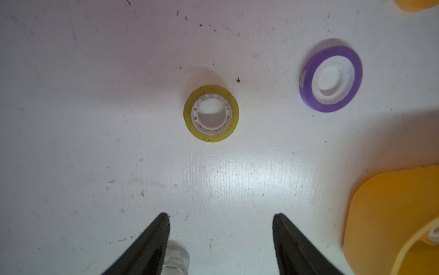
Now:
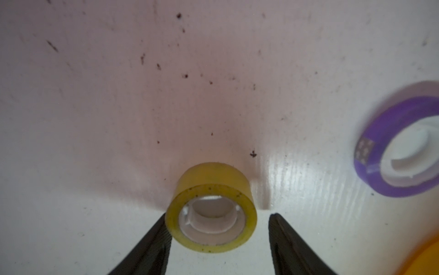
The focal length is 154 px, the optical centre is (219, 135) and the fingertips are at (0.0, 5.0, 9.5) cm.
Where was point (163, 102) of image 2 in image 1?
[186, 40]
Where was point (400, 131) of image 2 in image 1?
[319, 65]
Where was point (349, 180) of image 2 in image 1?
[298, 103]
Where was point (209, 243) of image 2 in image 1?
[208, 134]
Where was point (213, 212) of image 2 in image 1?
[211, 123]
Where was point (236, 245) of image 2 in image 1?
[226, 136]
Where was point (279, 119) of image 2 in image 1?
[253, 56]
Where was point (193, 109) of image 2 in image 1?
[203, 46]
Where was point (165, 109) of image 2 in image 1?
[187, 45]
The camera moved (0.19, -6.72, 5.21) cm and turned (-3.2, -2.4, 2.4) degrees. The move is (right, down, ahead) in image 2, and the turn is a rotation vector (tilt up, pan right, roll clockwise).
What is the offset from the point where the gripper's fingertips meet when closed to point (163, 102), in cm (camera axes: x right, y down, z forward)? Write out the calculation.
In image 1: (186, 40)
Lens distortion: small, but non-square pixels can throw off triangulation
Depth by eye ≈ 7.7 cm
Right of the camera = (x - centre x) · depth / focal length = (163 - 219) · 7.7 / 154 = -2.8 cm
Down from the camera = (y - centre y) · depth / focal length = (102 - 135) · 7.7 / 154 = -1.6 cm
Offset = (right, down, depth) - fingertips = (-2.8, -1.6, 7.7) - (0.0, 5.0, 9.5) = (-2.8, -6.6, -1.8) cm
Is that point where the fingertips would close? no
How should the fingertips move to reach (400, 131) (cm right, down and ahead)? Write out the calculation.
In image 1: (319, 65)
Lens distortion: small, but non-square pixels can throw off triangulation
Depth by eye ≈ 7.5 cm
Right of the camera = (x - centre x) · depth / focal length = (400 - 219) · 7.5 / 154 = 8.8 cm
Down from the camera = (y - centre y) · depth / focal length = (131 - 135) · 7.5 / 154 = -0.2 cm
Offset = (right, down, depth) - fingertips = (8.8, -0.2, 7.5) - (0.0, 5.0, 9.5) = (8.8, -5.2, -2.0) cm
Is that point where the fingertips would close? no
